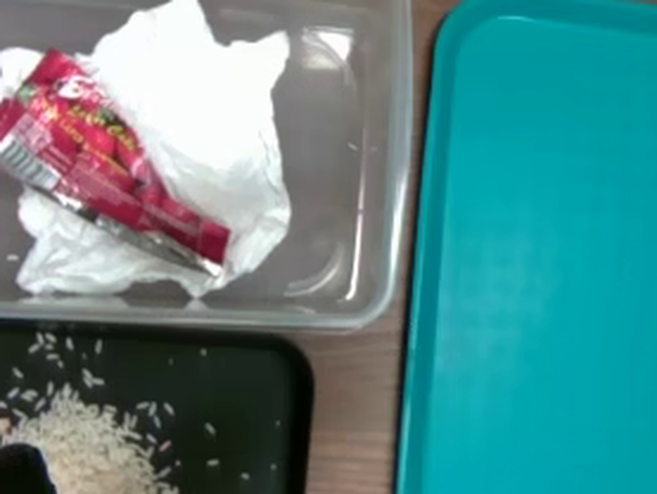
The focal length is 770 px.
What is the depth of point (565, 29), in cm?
48.0
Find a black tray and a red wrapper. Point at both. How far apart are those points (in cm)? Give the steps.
Black tray: at (235, 378), depth: about 42.3 cm
Red wrapper: at (55, 138), depth: about 37.8 cm
Gap across the image: about 14.9 cm
Depth gap = 42.3 - 37.8 = 4.5 cm
Distance = sqrt(gap across the image^2 + depth gap^2) = sqrt(14.9^2 + 4.5^2) = 15.6 cm
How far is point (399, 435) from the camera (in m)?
0.43
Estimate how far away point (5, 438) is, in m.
0.40
